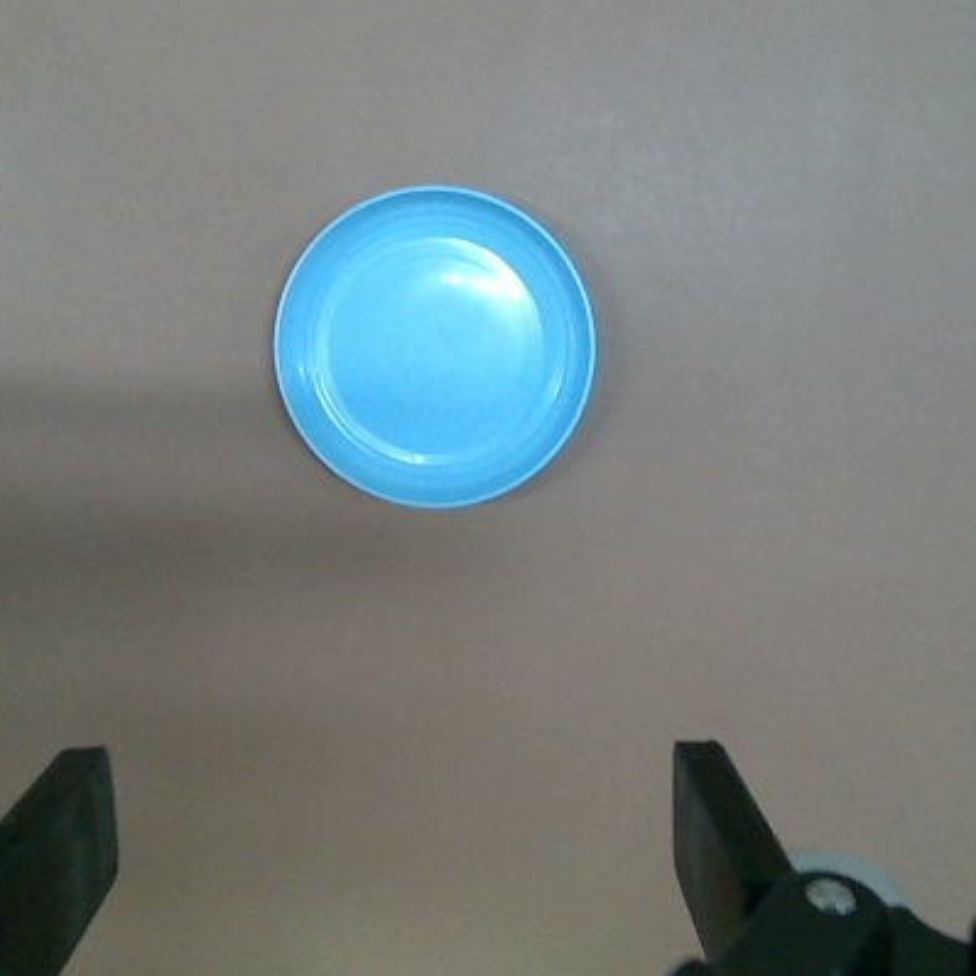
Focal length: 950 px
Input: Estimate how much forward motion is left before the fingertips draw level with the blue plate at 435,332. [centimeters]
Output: 44
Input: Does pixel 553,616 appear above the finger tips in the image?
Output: yes
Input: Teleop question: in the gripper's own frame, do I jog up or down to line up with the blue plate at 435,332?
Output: up
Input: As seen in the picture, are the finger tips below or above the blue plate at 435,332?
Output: below
